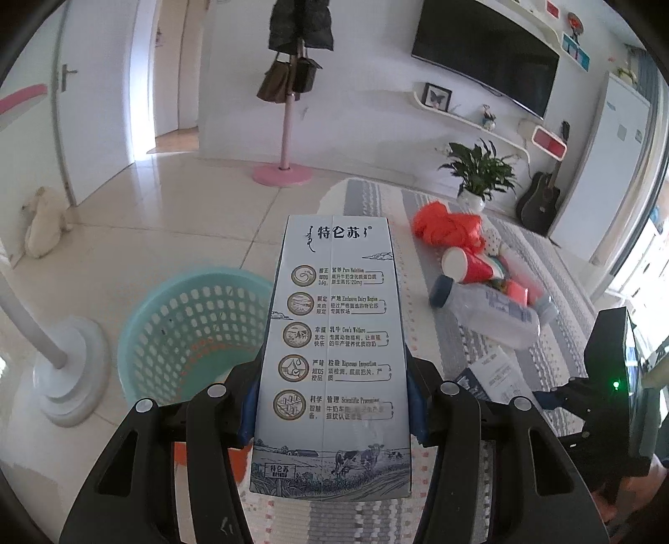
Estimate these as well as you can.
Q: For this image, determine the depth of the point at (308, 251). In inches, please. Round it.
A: 5 inches from the camera.
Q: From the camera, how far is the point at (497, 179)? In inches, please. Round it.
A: The point at (497, 179) sits about 48 inches away.
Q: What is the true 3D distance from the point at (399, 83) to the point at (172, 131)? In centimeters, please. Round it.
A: Straight line: 262 centimeters.
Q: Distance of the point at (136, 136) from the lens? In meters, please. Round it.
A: Around 1.45 meters.
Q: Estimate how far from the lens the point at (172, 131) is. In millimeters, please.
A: Close to 2268 millimeters.
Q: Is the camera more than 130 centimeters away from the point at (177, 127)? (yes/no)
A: Yes.
